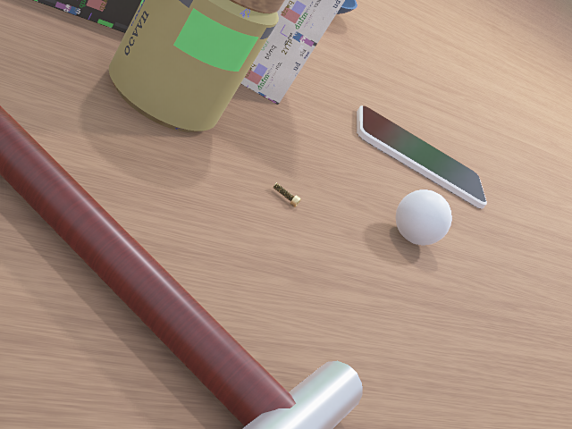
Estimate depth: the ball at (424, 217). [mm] 606
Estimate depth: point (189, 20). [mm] 517
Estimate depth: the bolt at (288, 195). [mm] 571
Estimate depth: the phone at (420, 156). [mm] 773
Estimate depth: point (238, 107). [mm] 654
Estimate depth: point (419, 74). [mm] 1041
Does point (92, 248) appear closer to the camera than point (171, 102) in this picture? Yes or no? Yes.
